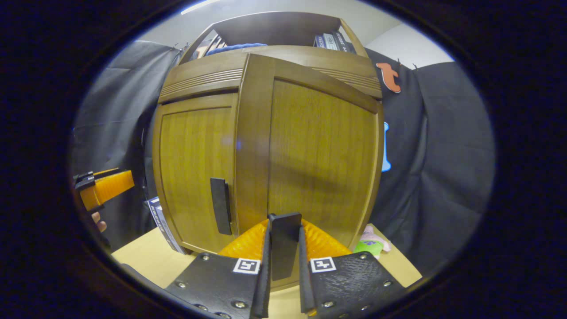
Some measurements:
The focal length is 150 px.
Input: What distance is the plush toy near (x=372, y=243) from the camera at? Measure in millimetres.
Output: 371mm
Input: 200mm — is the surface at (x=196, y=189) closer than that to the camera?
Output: No
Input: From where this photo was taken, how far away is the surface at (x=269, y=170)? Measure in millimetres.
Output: 142mm
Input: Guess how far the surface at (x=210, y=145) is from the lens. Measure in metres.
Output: 0.247m
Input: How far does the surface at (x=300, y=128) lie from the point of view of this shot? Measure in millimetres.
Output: 148mm
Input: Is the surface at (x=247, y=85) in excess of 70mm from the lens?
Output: Yes
